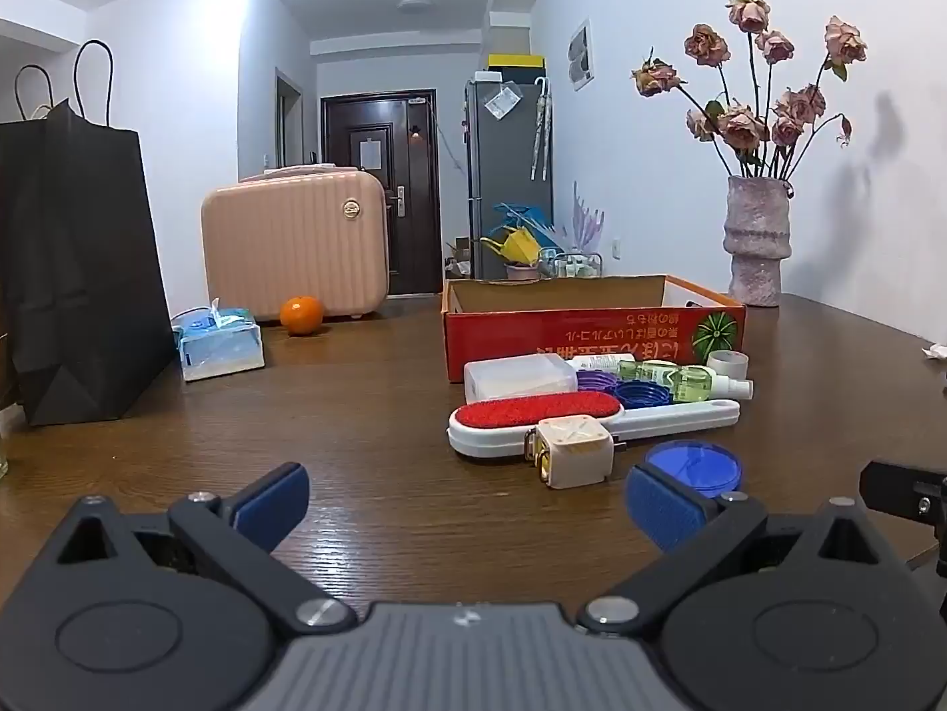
(1) If the tissue pack is pushed straight away from the blue round lid, which way does the tissue pack slide in the image, left or right?
Solution: left
(2) If the cream cube charger and the tissue pack swapped places, would the cream cube charger end up farther right in the picture?
Solution: no
(3) Does dragging the blue round lid rightward take it away from the middle of the image?
Solution: yes
(4) Using top-left origin pixel coordinates, which of the cream cube charger or the tissue pack has the minimum vertical coordinate?
Solution: the tissue pack
